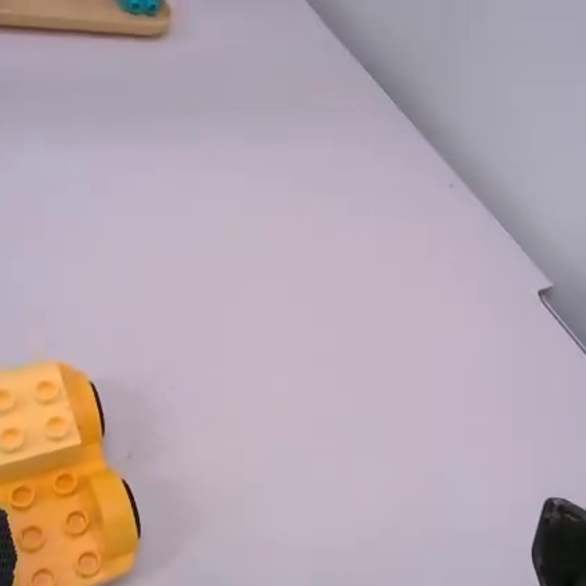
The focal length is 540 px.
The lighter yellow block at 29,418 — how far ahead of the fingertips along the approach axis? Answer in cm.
9.9 cm
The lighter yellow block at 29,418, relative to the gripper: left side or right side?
left
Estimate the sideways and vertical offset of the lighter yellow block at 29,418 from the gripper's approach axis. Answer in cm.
left 9.1 cm and down 4.5 cm
